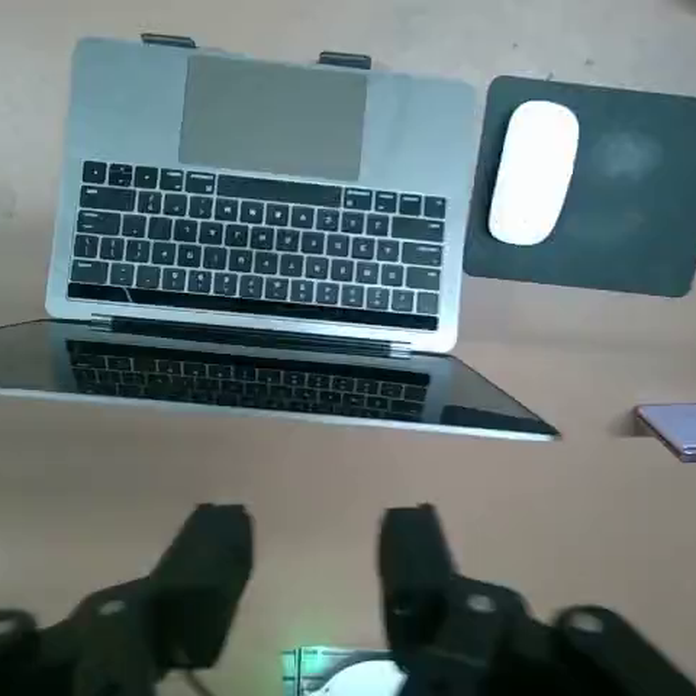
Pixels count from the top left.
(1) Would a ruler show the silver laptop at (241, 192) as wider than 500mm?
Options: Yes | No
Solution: No
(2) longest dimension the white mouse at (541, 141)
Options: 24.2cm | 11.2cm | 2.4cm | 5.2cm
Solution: 11.2cm
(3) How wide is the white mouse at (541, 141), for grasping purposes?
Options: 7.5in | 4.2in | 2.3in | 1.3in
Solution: 2.3in
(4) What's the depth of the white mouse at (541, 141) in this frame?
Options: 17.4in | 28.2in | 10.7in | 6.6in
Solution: 17.4in
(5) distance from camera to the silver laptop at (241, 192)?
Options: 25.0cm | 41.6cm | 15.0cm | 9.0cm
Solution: 41.6cm
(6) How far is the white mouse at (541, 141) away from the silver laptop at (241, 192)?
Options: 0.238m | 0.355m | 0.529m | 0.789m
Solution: 0.238m
